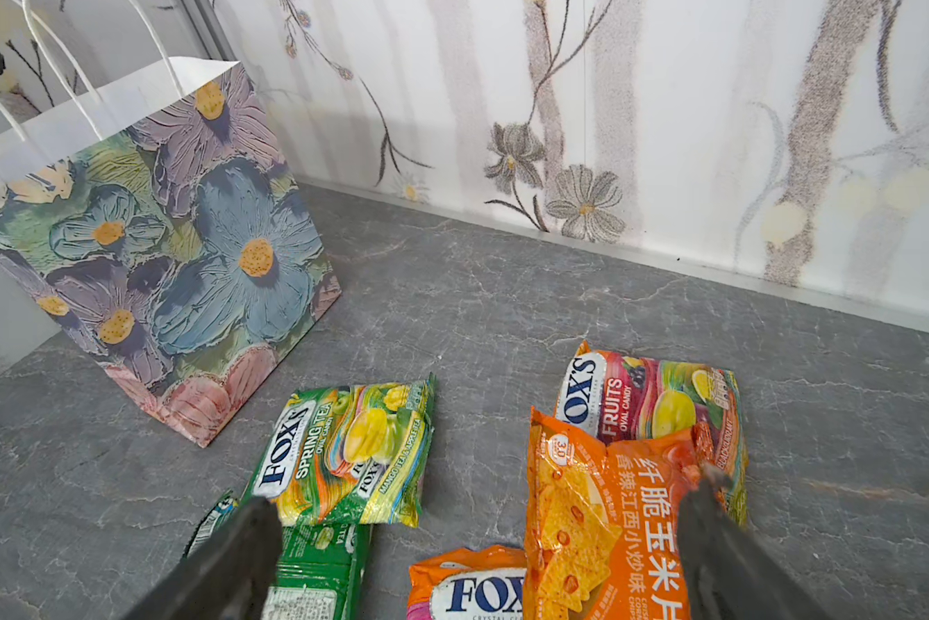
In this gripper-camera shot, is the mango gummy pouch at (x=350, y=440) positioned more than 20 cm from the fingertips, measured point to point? yes
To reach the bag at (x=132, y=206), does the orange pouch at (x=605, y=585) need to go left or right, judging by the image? left
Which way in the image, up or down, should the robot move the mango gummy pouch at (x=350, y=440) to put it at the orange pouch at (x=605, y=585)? down
